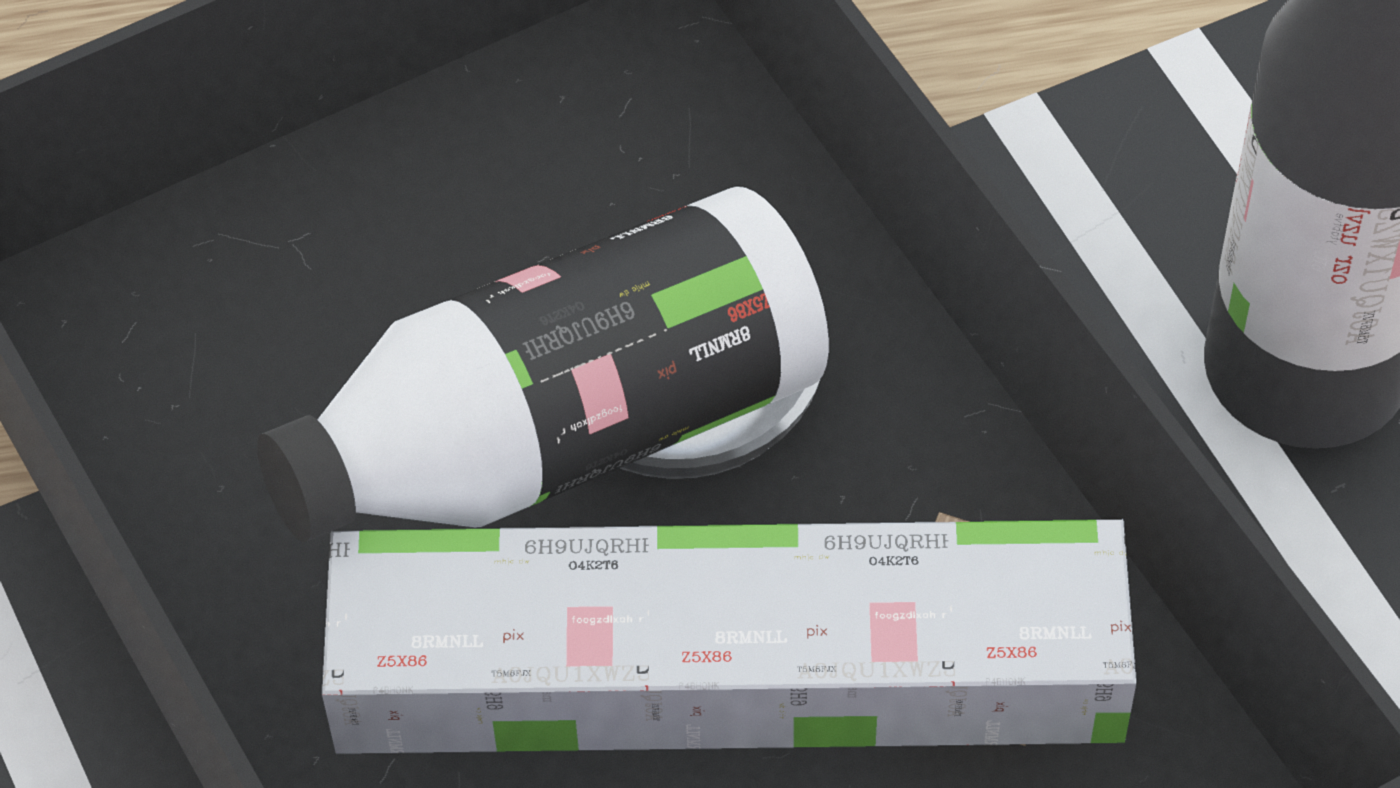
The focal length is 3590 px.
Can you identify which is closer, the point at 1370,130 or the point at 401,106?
the point at 1370,130

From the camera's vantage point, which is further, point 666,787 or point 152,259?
point 152,259

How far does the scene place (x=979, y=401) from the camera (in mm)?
1035

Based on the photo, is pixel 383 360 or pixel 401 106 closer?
pixel 383 360

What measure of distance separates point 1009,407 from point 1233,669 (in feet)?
0.36

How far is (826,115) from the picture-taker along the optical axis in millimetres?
1072

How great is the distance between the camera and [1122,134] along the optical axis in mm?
1091

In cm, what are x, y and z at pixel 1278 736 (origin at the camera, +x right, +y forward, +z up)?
(15.5, 96.4, -9.2)

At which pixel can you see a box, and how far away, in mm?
(728, 636), 907 mm

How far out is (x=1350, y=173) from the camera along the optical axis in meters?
0.92

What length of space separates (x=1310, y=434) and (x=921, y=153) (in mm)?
137

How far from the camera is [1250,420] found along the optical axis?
1028 mm

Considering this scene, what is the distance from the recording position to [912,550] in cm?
91.9

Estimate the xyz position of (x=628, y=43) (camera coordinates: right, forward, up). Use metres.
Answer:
(-0.022, 1.109, 0.108)

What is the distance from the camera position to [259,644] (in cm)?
99.2

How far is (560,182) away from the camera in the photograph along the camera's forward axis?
108.0 centimetres

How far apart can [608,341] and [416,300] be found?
14.1cm

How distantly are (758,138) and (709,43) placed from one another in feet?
0.13
